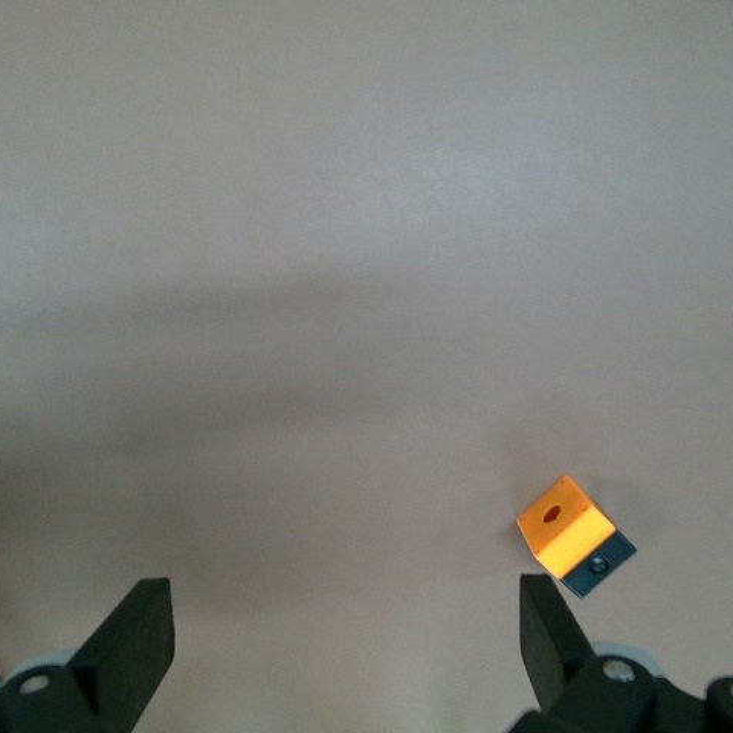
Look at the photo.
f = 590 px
- How far does the TCP still need to travel forward to reach the level of the orange block at x=565, y=524? A rough figure will do.
- The orange block at x=565, y=524: 36 centimetres.
- Is the orange block at x=565, y=524 to your left, gripper-wise? Yes or no?
- no
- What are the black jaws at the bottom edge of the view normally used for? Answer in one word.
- Gripping
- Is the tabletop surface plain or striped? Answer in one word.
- Plain
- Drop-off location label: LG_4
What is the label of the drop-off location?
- The drop-off location label is LG_4.
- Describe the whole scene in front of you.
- You are looking at a mostly empty, plain grey surface with soft shadows across its left side. A small orange and black block sits toward the lower right. Your two black gripper fingers show at the bottom corners, and they aren't holding anything.
